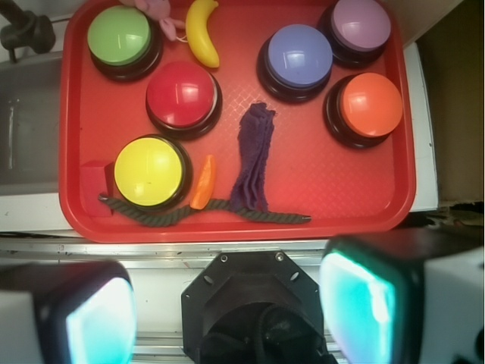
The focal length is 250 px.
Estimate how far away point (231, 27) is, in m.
0.292
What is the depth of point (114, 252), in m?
0.285
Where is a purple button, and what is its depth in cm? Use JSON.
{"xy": [297, 54], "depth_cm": 26.1}
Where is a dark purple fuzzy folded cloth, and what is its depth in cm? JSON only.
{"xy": [253, 158], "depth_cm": 24.0}
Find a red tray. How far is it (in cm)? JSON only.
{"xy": [333, 174], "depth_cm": 28.7}
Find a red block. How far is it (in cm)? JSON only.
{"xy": [97, 179], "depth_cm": 27.3}
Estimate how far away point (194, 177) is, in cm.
28.3
